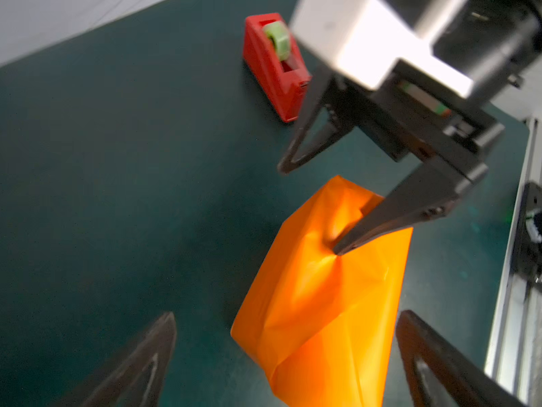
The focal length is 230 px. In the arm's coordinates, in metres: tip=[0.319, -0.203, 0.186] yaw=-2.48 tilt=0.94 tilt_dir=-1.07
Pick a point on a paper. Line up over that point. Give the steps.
Paper: pixel (322, 299)
Spot straight below the gripper: (269, 324)
Error right in the image: about 0.030 m
Error up in the image: about 0.013 m
Image right, in the arm's axes = (cos(yaw), sin(yaw)) = (cos(-2.48), sin(-2.48)) = (-0.789, -0.614)
Image up, in the arm's axes = (-sin(yaw), cos(yaw)) = (0.614, -0.789)
Move = error right * image right + error up * image up = 0.030 * (-0.789, -0.614) + 0.013 * (0.614, -0.789) = (-0.016, -0.029) m
Target = tip + move = (0.319, -0.203) + (-0.016, -0.029) = (0.303, -0.232) m
Length of the move = sqrt((-0.016)^2 + (-0.029)^2) = 0.033 m
Lined up already (within 0.02 m)? 0.033 >= 0.02, so no
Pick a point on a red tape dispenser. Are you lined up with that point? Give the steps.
Red tape dispenser: pixel (275, 67)
Spot straight below the gripper: (269, 324)
Error right in the image: about 0.010 m
Error up in the image: about 0.307 m
Image right, in the arm's axes = (cos(yaw), sin(yaw)) = (cos(-2.48), sin(-2.48)) = (-0.789, -0.614)
Image up, in the arm's axes = (-sin(yaw), cos(yaw)) = (0.614, -0.789)
Move = error right * image right + error up * image up = 0.010 * (-0.789, -0.614) + 0.307 * (0.614, -0.789) = (0.181, -0.248) m
Target = tip + move = (0.319, -0.203) + (0.181, -0.248) = (0.500, -0.451) m
Length of the move = sqrt(0.181^2 + (-0.248)^2) = 0.307 m
Lined up (within 0.02 m)? 0.307 >= 0.02, so no
